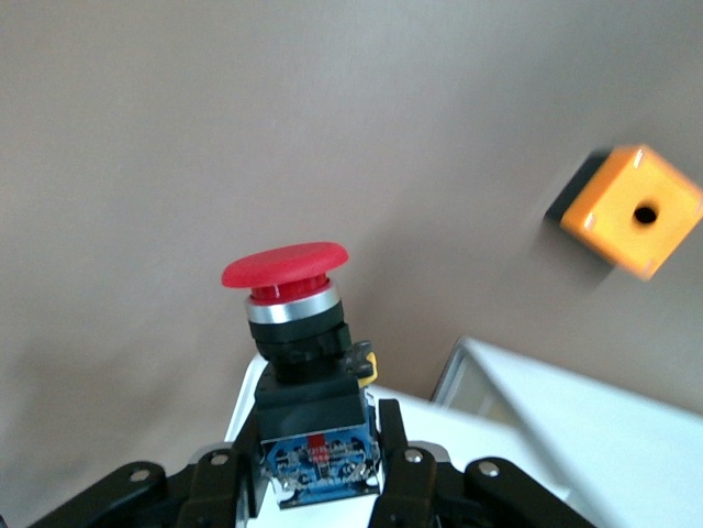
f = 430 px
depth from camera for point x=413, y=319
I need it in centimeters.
41.7 centimeters
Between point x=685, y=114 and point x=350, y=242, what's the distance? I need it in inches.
12.6 inches
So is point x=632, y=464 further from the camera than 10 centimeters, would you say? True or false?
true
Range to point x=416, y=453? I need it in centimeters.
11.6 centimeters
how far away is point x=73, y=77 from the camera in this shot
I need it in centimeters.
35.5 centimeters
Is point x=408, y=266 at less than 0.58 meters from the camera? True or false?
true
